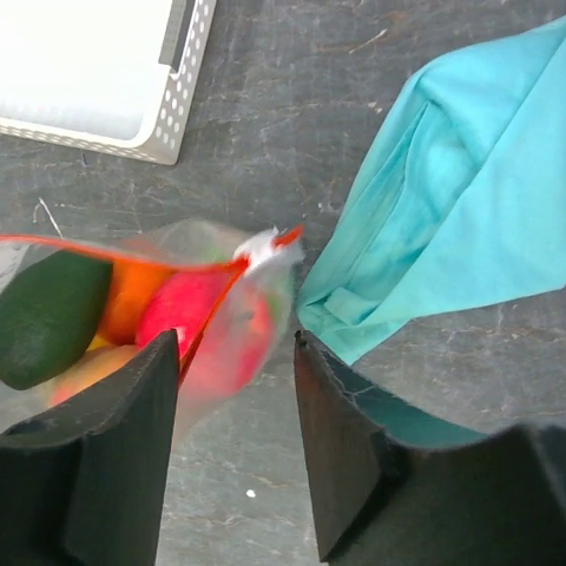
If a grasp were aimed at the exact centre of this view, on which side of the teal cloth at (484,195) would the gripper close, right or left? left
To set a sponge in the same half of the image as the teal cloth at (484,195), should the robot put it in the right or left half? right
